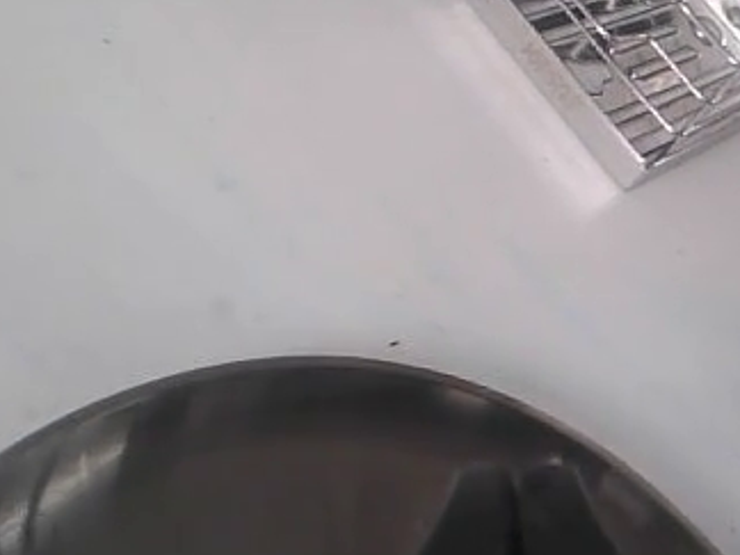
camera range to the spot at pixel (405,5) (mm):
407
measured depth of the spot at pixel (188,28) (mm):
353
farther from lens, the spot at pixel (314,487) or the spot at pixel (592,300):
spot at pixel (592,300)
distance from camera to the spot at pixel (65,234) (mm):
293
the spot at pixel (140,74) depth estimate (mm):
334
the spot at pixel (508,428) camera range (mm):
305
